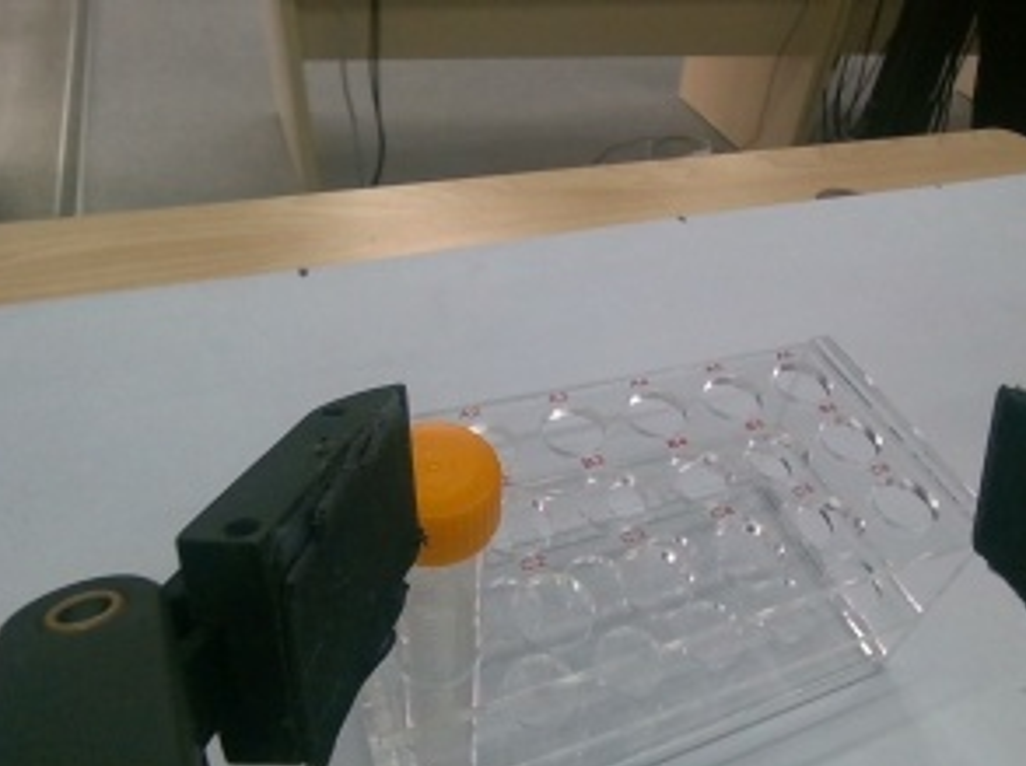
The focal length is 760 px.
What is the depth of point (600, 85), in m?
2.338
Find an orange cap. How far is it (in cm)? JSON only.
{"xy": [456, 463], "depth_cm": 11.6}
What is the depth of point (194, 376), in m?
0.288
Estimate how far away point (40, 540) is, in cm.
23.0
